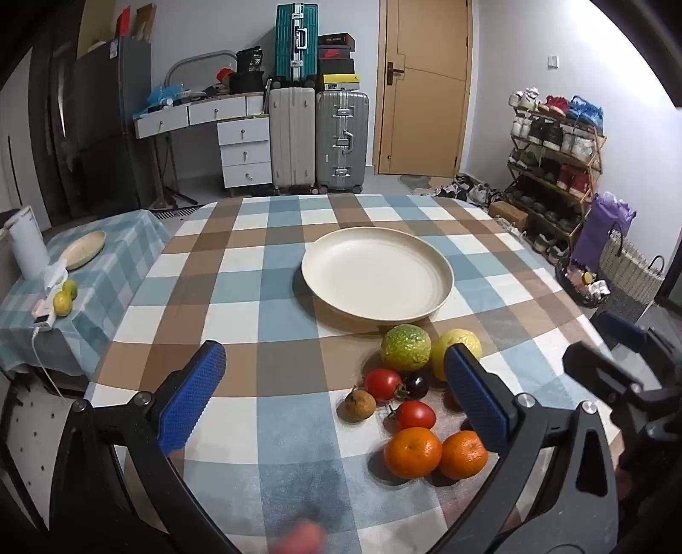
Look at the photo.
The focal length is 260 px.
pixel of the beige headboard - not in view
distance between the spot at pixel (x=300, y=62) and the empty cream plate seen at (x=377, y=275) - 1.65 m
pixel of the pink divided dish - not visible
